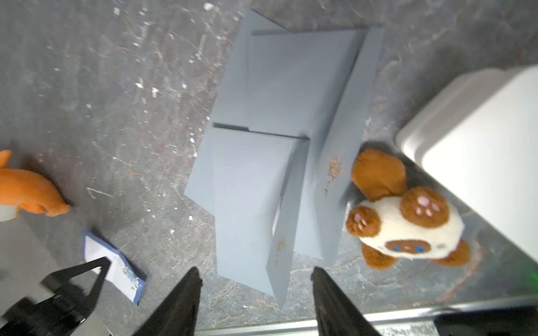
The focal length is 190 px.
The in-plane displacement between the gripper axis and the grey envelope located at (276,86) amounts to 0.015 m right and 0.072 m up.
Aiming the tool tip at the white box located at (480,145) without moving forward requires 0.132 m right and 0.049 m up.
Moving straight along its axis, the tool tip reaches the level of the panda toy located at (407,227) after 0.053 m.
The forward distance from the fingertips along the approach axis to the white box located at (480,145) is 0.045 m.
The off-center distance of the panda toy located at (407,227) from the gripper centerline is 0.117 m right.
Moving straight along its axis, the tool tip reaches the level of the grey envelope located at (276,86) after 0.134 m.
